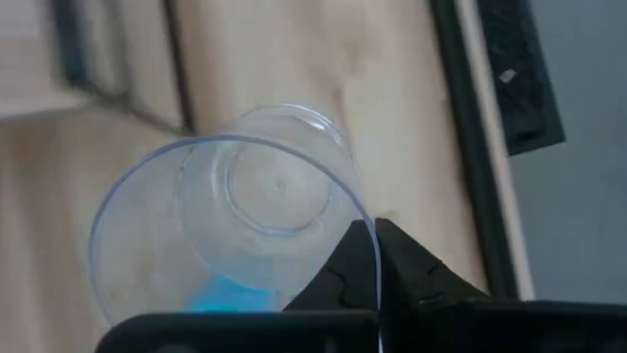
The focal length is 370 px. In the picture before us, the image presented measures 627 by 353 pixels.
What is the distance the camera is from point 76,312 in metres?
0.284

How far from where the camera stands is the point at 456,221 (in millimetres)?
323

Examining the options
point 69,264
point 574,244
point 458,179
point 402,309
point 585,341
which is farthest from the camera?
point 574,244

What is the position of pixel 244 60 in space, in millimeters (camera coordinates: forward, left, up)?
(305, 57, 96)

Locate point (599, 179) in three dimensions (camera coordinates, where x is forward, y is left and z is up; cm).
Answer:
(128.2, -104.4, -1.1)

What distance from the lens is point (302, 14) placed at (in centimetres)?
31.2

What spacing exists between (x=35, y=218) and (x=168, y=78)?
145mm

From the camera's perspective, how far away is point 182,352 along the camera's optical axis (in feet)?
0.120

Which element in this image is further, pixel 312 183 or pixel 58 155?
pixel 58 155

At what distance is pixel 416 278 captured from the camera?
2.71 inches

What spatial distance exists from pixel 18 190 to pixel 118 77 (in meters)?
0.204

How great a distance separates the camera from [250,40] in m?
0.306

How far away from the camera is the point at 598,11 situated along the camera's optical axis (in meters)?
1.310

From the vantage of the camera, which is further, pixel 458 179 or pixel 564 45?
pixel 564 45

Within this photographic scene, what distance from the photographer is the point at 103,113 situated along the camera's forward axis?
290mm

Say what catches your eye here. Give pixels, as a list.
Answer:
- small clear cup (232, 231)

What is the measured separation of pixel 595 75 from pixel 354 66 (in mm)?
1441

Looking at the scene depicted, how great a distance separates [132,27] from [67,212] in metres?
0.152
